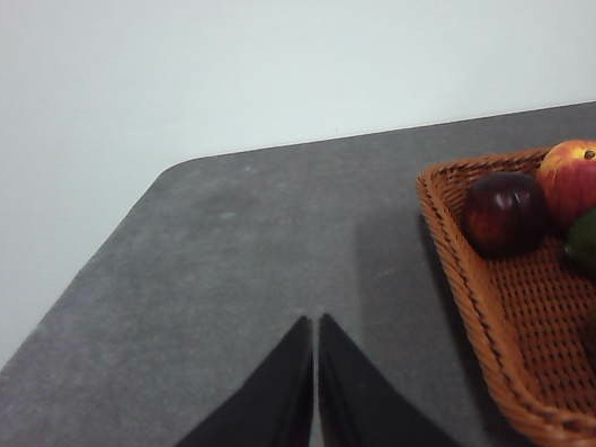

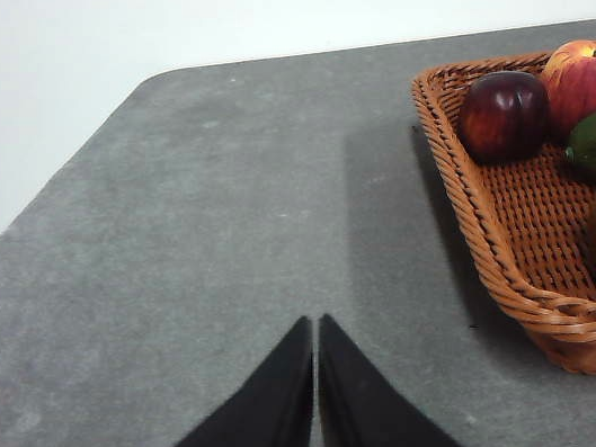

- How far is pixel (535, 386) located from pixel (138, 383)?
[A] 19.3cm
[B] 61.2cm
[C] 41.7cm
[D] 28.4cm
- [A] 19.3cm
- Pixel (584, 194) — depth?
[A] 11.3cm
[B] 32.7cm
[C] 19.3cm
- [B] 32.7cm
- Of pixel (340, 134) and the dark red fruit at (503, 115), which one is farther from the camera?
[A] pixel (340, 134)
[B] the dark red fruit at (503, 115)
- [A] pixel (340, 134)
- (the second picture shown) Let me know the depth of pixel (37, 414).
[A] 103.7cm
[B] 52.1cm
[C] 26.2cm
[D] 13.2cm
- [C] 26.2cm
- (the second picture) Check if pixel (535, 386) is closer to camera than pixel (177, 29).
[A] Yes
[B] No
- [A] Yes
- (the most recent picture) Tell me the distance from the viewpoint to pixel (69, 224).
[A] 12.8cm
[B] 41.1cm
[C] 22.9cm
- [B] 41.1cm
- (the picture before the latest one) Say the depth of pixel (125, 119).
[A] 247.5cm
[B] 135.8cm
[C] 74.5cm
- [C] 74.5cm
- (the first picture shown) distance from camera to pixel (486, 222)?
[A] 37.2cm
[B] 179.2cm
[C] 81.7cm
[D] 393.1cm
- [A] 37.2cm
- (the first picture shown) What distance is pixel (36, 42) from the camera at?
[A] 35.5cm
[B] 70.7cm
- [B] 70.7cm
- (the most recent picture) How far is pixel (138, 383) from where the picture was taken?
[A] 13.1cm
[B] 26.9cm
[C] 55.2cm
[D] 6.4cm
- [B] 26.9cm
